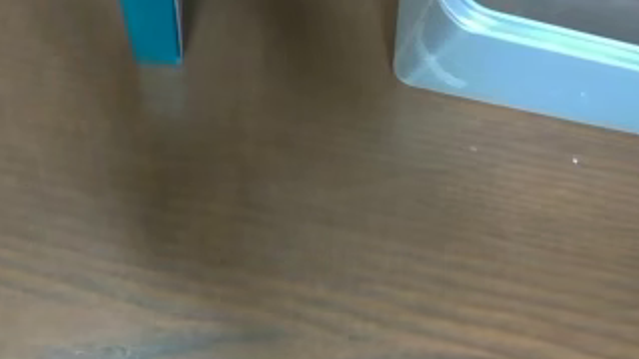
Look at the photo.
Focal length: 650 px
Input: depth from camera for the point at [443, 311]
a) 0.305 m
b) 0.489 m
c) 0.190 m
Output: a) 0.305 m
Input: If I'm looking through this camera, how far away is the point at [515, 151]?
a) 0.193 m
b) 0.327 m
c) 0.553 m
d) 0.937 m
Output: b) 0.327 m
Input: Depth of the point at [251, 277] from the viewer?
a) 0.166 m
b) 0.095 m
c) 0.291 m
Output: c) 0.291 m
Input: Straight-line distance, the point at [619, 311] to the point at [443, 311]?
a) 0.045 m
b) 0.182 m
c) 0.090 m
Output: c) 0.090 m
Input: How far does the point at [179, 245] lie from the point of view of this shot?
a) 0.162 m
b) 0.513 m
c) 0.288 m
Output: c) 0.288 m
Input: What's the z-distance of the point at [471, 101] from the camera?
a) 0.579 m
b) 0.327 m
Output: b) 0.327 m
